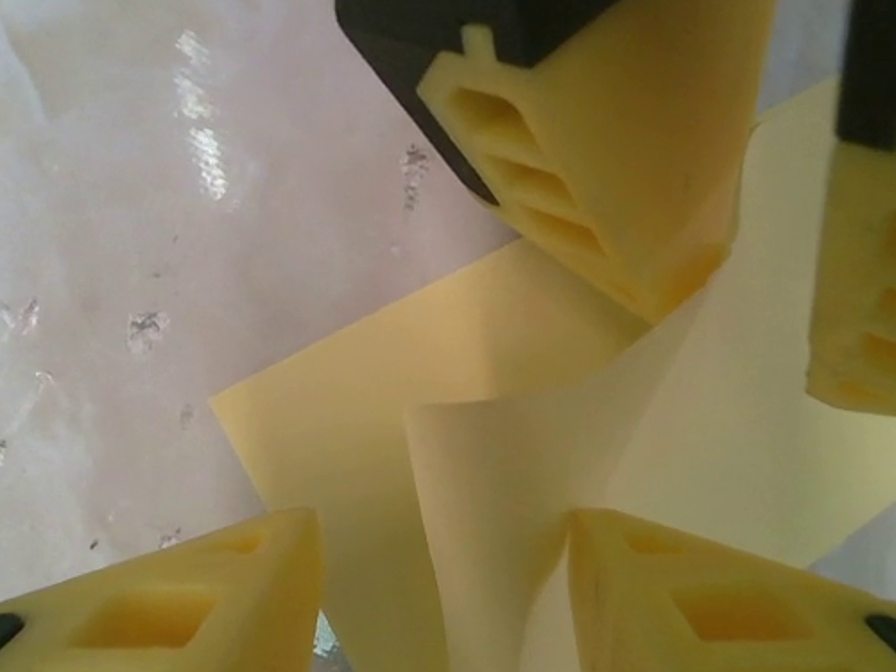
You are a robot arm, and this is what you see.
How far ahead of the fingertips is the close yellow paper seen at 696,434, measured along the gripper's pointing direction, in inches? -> Estimated 1.6 in.
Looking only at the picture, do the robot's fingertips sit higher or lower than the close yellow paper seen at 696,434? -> In the picture, the robot's fingertips appear lower than the close yellow paper seen at 696,434.
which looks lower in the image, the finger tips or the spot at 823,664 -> In the image, the spot at 823,664 appears lower than the finger tips.
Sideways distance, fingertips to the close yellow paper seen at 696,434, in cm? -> It comes to 4.9 cm right.
